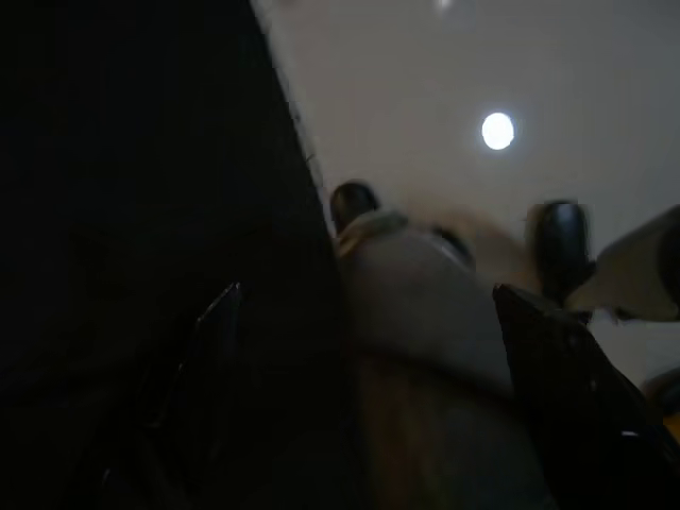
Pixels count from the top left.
Which is more close to camera, the point at column 660, row 305 or the point at column 559, row 276? Use a full sentence.
Between the point at column 660, row 305 and the point at column 559, row 276, the one closer to the camera is the point at column 660, row 305.
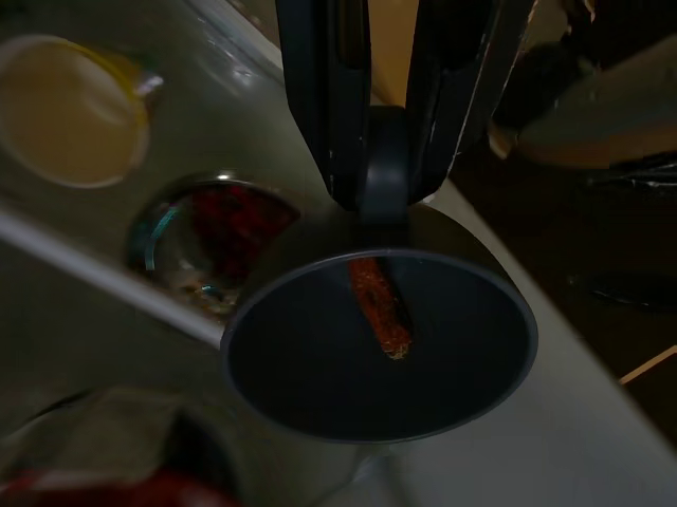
Which is more close to camera, the point at column 505, row 343 or the point at column 494, row 277? Use a full sentence.
Between the point at column 505, row 343 and the point at column 494, row 277, the one closer to the camera is the point at column 494, row 277.
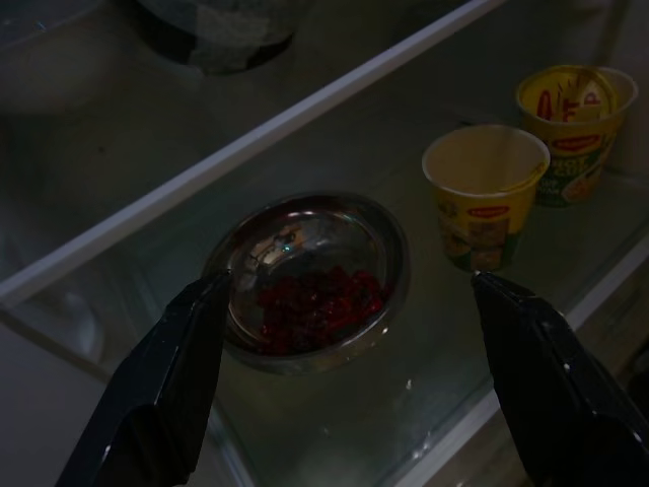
Which is more close to camera, the point at column 305, row 214 or the point at column 177, row 392? Use a full sentence.
Between the point at column 305, row 214 and the point at column 177, row 392, the one closer to the camera is the point at column 177, row 392.
